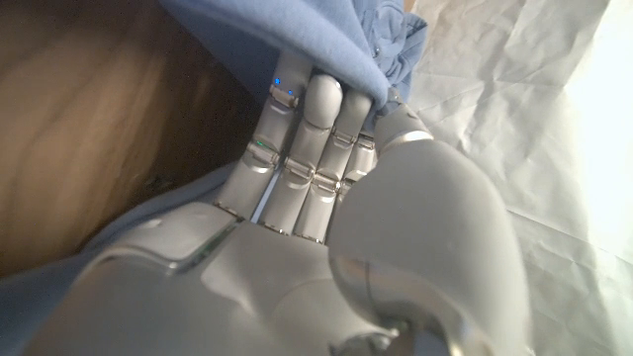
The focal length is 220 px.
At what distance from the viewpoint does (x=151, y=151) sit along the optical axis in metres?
0.146

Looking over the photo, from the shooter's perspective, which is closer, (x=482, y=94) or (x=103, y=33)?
(x=103, y=33)

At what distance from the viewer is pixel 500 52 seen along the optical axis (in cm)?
49.6

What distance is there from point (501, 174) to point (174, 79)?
583mm

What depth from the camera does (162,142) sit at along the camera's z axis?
0.493 ft

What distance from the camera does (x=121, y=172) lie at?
0.135 m

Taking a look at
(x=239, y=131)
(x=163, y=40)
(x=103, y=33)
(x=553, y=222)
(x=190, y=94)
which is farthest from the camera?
(x=553, y=222)

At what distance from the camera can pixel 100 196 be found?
0.131 meters

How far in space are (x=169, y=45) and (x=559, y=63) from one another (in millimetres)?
658

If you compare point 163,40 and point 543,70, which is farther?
point 543,70

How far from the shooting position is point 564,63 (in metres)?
0.433

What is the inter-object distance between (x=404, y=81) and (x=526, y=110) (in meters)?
0.260

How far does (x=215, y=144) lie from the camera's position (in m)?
0.191

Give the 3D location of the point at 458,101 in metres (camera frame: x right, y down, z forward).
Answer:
(0.331, -0.187, 0.529)

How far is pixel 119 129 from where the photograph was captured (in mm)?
126

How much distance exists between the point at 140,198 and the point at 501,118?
62.8 cm

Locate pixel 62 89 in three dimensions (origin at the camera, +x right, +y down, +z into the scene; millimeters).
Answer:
(-118, -41, 101)

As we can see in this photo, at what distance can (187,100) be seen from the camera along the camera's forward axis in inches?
6.04

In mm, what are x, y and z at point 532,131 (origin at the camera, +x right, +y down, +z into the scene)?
(431, -103, 448)

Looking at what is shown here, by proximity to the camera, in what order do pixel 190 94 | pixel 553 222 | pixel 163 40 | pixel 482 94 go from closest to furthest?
pixel 163 40, pixel 190 94, pixel 553 222, pixel 482 94

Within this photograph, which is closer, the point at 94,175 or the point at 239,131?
the point at 94,175

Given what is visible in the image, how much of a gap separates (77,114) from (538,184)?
0.648 m

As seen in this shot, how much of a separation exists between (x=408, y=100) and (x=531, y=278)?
17.98 inches
